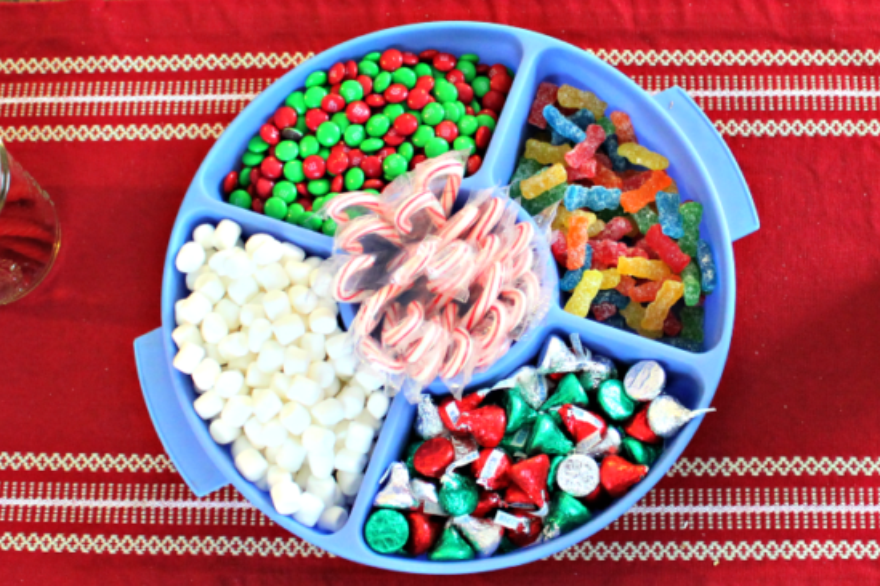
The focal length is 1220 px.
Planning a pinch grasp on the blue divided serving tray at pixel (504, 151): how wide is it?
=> 289 mm
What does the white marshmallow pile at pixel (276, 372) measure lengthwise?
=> 164 mm
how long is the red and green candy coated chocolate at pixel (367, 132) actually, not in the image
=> 165 mm
